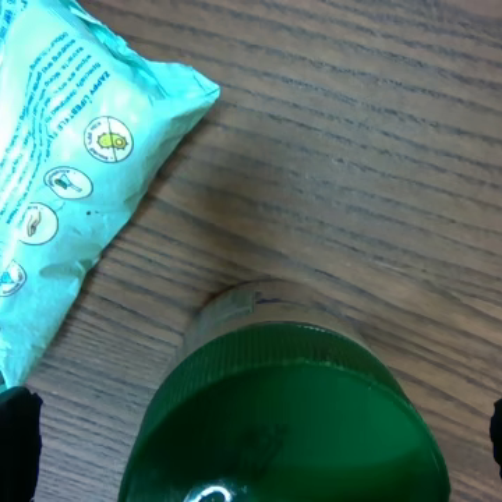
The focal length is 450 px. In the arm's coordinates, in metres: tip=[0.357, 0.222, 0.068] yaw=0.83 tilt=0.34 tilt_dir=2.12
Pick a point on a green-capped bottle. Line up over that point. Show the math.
Green-capped bottle: pixel (283, 423)
Going straight down, the gripper lands at: (277, 414)
Error right in the picture: about 0.000 m
Error up in the picture: about 0.004 m
Picture right, in the arm's axes = (cos(yaw), sin(yaw)) = (cos(0.83), sin(0.83)) = (0.675, 0.738)
Picture up, in the arm's axes = (-sin(yaw), cos(yaw)) = (-0.738, 0.675)
Move = error right * picture right + error up * picture up = 0.000 * (0.675, 0.738) + 0.004 * (-0.738, 0.675) = (-0.003, 0.003) m
Target = tip + move = (0.357, 0.222) + (-0.003, 0.003) = (0.354, 0.225) m
Length of the move = sqrt((-0.003)^2 + 0.003^2) = 0.004 m
Lined up already (within 0.02 m)? 0.004 < 0.02, so yes
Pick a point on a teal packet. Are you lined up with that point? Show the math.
Teal packet: pixel (45, 124)
Going straight down, the gripper lands at: (277, 414)
Error right in the picture: about -0.059 m
Error up in the picture: about 0.065 m
Picture right, in the arm's axes = (cos(yaw), sin(yaw)) = (cos(0.83), sin(0.83)) = (0.675, 0.738)
Picture up, in the arm's axes = (-sin(yaw), cos(yaw)) = (-0.738, 0.675)
Move = error right * picture right + error up * picture up = -0.059 * (0.675, 0.738) + 0.065 * (-0.738, 0.675) = (-0.088, 0.000) m
Target = tip + move = (0.357, 0.222) + (-0.088, 0.000) = (0.269, 0.222) m
Length of the move = sqrt((-0.088)^2 + 0.000^2) = 0.088 m
Lined up (within 0.02 m)? 0.088 >= 0.02, so no
